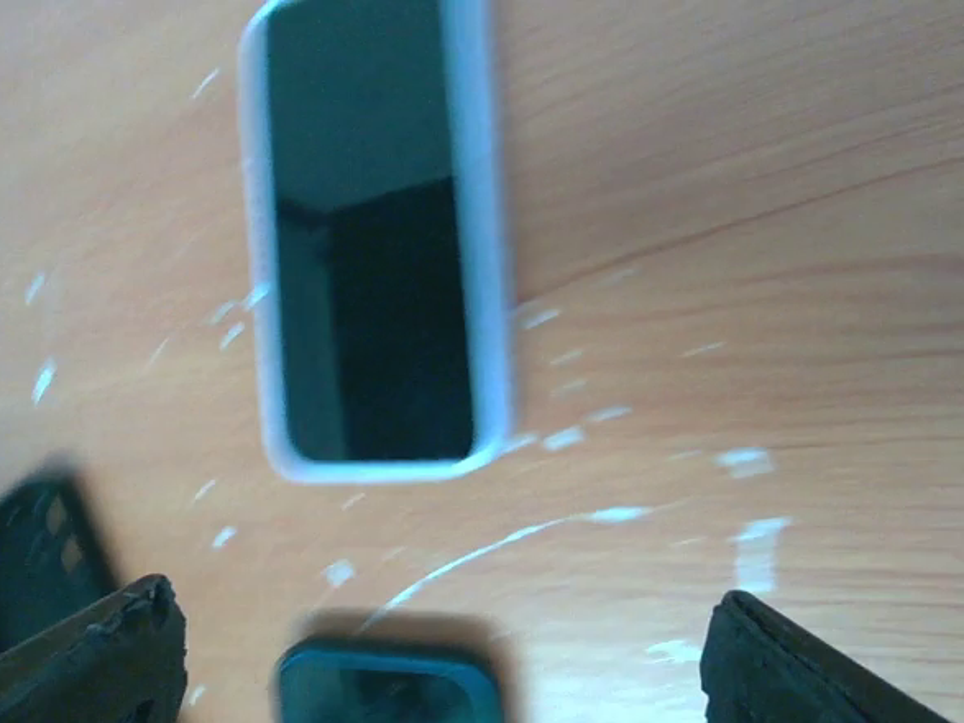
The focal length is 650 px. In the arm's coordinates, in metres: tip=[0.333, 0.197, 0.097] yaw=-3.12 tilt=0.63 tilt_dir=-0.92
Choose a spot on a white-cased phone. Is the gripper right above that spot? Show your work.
White-cased phone: pixel (375, 230)
Where the gripper would land: (576, 513)
Error right in the picture ≈ -0.053 m
Error up in the picture ≈ 0.080 m
Picture right, in the arm's axes = (cos(yaw), sin(yaw)) = (cos(-3.12), sin(-3.12)) = (-1.000, -0.022)
Picture up, in the arm's axes = (-sin(yaw), cos(yaw)) = (0.022, -1.000)
Move = error right · picture right + error up · picture up = -0.053 · (-1.000, -0.022) + 0.080 · (0.022, -1.000) = (0.055, -0.079) m
Target = tip + move = (0.333, 0.197) + (0.055, -0.079) = (0.388, 0.118) m
Distance to move = √(0.055² + (-0.079)²) = 0.096 m
Lined up (within 0.02 m)? 0.096 ≥ 0.02, so no
